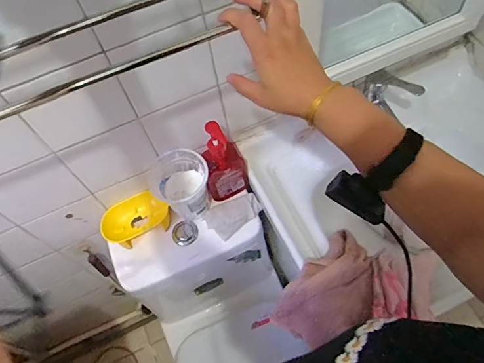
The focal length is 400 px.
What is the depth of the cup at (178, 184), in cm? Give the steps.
Edge pixels: (185, 148), (186, 219)
Real size ≈ 15.0 cm
Size in pixels = √((186 − 185)² + (219 − 148)²) = 71 px
Depth = focal length × real size ÷ size in pixels = 400 × 15.0 ÷ 71 = 84.5 cm
